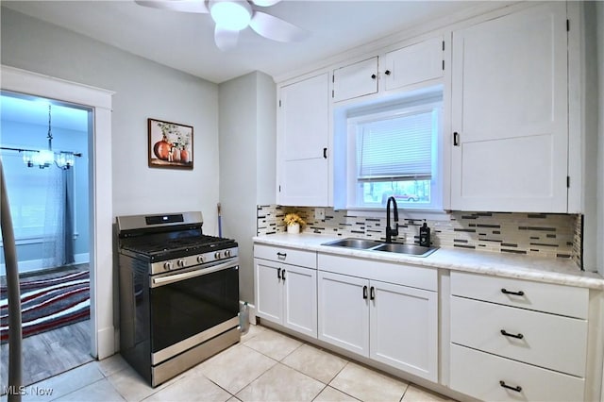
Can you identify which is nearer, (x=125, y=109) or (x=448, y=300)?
(x=448, y=300)

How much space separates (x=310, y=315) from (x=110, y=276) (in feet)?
5.52

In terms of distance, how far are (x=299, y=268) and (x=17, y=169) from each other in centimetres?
512

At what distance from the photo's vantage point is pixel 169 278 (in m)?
2.03

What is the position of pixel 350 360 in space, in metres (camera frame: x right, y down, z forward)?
(0.38, 1.25, 2.26)

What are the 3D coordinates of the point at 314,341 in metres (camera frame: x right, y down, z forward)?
(0.11, 1.21, 2.48)

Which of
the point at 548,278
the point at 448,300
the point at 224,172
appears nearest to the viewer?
the point at 548,278

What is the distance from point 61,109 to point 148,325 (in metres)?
3.77

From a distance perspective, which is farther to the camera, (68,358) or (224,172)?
(224,172)

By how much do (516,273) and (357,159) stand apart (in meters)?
1.66

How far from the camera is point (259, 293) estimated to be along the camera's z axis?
2820mm

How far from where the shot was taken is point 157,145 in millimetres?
2701

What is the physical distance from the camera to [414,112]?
99.0 inches

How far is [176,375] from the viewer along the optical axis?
208cm

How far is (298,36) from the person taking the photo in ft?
5.98

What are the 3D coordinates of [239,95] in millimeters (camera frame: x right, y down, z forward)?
(-664, -1114, 3043)

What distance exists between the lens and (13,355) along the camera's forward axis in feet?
1.99

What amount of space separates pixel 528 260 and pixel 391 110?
1.59 meters

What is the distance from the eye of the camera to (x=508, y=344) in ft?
5.30

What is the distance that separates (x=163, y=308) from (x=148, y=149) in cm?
144

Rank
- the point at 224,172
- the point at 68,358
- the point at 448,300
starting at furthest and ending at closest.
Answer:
1. the point at 224,172
2. the point at 68,358
3. the point at 448,300

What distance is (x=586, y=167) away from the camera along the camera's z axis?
161 centimetres

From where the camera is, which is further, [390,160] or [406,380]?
[390,160]
